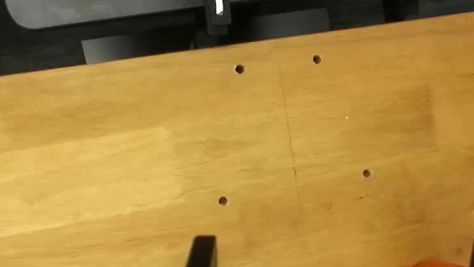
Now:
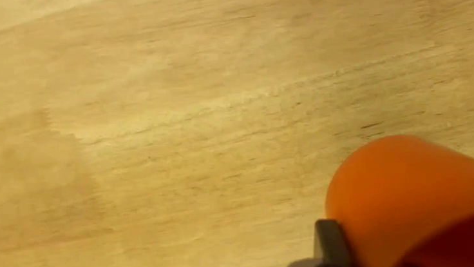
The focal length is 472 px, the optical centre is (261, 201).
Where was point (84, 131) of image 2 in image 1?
out of view
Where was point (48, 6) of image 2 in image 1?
out of view
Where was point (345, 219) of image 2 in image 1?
moved
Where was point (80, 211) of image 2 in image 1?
out of view
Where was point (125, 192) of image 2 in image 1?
out of view
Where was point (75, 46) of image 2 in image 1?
[13, 259]
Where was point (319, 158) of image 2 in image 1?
out of view
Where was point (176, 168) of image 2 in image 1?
out of view
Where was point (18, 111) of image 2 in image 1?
out of view
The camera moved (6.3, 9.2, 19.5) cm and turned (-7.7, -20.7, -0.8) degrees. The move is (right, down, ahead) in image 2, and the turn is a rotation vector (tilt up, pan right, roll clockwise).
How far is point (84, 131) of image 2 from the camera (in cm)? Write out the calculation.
In image 1: out of view, so can't triangulate
Depth by eye ≈ 33.1 cm
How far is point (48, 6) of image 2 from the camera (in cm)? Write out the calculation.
In image 1: out of view, so can't triangulate
Depth by eye ≈ 31.2 cm
